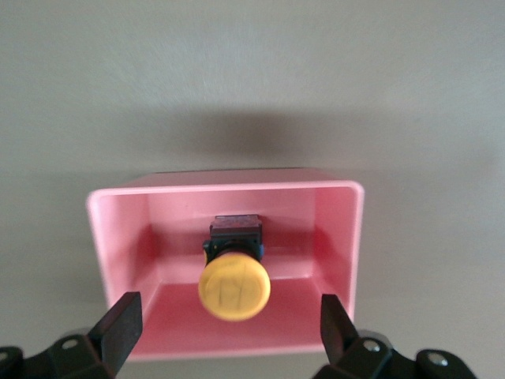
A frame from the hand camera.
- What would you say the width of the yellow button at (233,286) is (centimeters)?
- 3.8 cm
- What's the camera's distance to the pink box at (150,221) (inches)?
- 9.2 in
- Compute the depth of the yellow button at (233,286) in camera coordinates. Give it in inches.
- 6.4 in
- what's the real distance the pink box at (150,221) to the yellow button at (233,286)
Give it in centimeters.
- 10.4 cm
